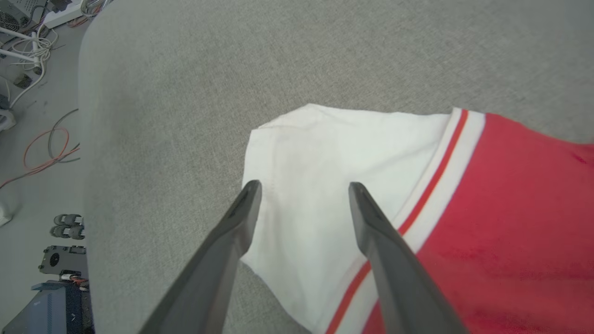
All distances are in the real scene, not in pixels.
Straight-line distance, point 156,88 to point 132,279: 16 cm.
In the comparison between point 275,97 and point 440,143, the closer to the camera is point 440,143.
Point 162,94 and point 502,161 are 25 cm apart.
